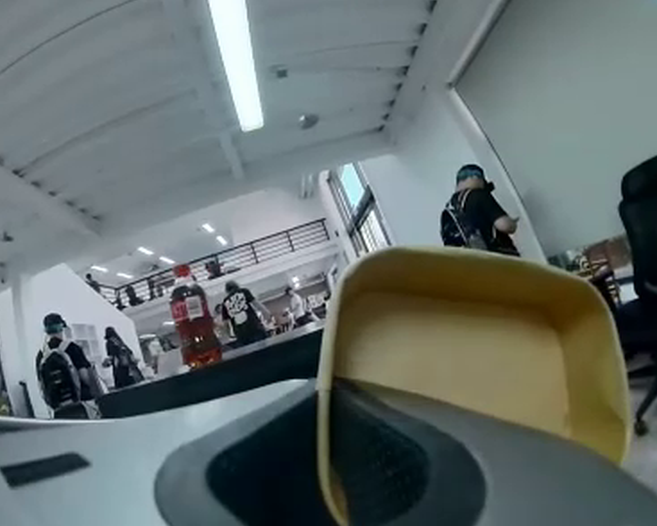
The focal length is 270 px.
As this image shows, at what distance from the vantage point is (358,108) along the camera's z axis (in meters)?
2.722

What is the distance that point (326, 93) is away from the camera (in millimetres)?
2350

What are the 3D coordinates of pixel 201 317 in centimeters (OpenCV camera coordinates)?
(-19.2, 8.4, 38.4)

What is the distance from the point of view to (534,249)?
6.428 ft

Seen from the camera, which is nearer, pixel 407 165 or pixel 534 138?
pixel 534 138

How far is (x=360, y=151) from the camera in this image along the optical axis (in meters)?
3.225

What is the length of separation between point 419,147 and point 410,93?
0.595 meters

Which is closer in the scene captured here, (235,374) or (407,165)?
(235,374)

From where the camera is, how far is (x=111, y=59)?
116.5 centimetres

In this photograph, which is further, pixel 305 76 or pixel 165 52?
pixel 305 76

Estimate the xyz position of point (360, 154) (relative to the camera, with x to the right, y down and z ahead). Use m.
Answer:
(0.409, -1.362, 3.223)

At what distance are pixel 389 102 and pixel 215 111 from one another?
1.956m

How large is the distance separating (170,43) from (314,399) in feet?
6.965

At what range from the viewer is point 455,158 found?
2.341 meters

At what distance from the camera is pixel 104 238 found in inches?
106.99

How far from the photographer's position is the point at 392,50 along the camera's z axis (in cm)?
202.8

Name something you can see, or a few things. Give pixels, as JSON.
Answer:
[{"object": "container", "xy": [475, 360]}]

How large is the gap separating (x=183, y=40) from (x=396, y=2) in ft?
5.208
